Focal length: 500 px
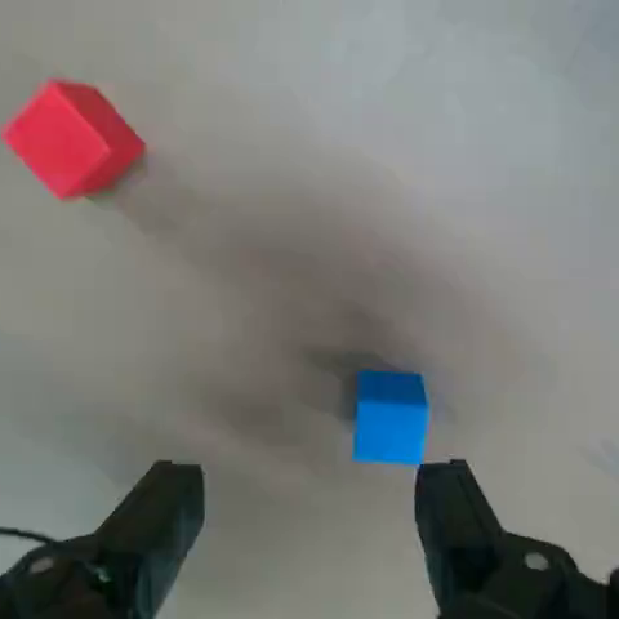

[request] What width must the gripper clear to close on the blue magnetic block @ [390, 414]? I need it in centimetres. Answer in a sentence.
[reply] A gripper closing on the blue magnetic block @ [390, 414] needs an opening of about 3.7cm.
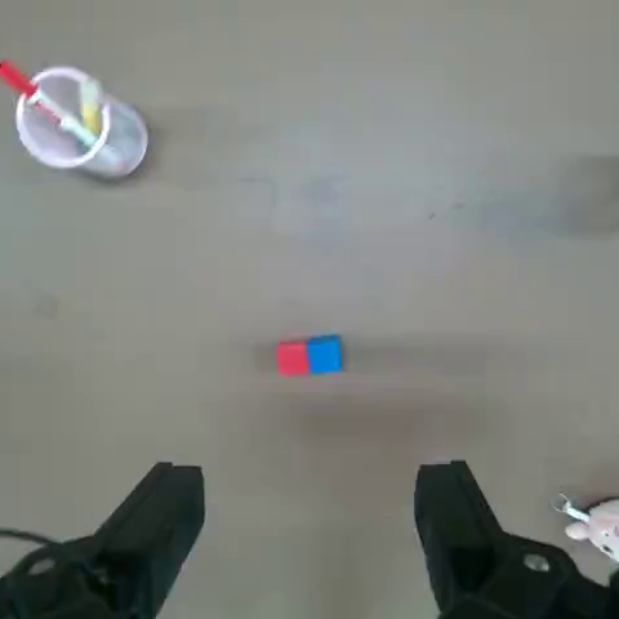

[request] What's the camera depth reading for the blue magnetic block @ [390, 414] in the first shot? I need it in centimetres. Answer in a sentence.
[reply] The distance from the camera to the blue magnetic block @ [390, 414] in the first shot comes out to 24.5cm.
